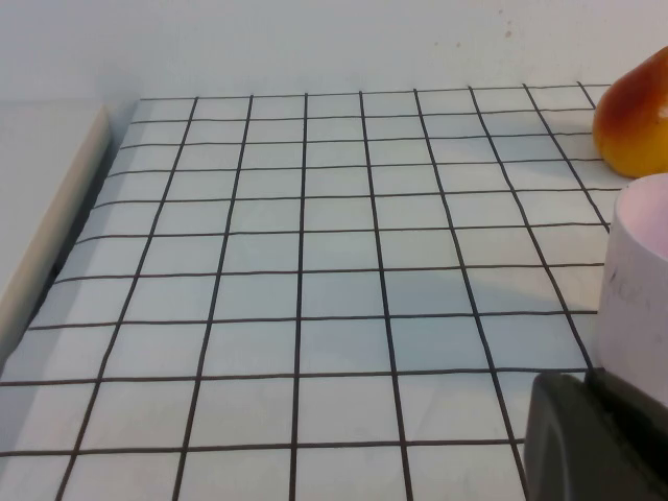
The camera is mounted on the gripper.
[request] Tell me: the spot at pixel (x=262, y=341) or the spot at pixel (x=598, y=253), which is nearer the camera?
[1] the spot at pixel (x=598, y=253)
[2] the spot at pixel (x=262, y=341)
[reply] 2
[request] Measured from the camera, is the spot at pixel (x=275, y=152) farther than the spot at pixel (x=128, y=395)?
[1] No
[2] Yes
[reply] 2
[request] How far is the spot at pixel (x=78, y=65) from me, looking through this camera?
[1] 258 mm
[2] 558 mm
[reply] 2
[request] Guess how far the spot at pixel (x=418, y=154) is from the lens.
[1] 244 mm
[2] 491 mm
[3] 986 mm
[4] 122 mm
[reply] 2
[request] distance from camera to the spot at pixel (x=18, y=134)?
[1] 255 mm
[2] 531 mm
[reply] 2
